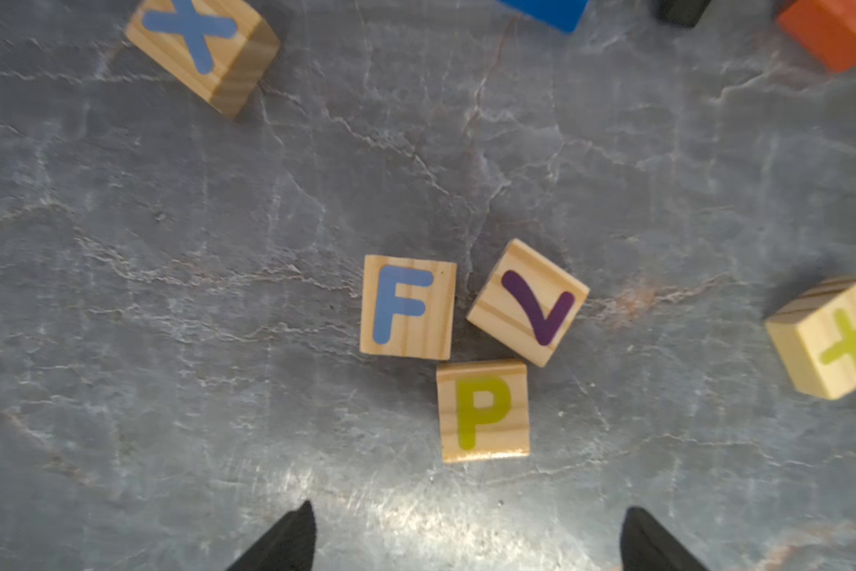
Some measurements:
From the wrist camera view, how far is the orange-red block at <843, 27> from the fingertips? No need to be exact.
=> 188 mm
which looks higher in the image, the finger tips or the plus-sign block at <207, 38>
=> the plus-sign block at <207, 38>
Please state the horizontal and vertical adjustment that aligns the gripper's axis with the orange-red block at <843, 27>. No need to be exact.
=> right by 125 mm and up by 114 mm
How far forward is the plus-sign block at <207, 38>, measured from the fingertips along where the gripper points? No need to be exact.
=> 73 mm
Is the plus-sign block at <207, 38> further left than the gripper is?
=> yes
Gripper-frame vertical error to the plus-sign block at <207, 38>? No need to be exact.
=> up by 109 mm
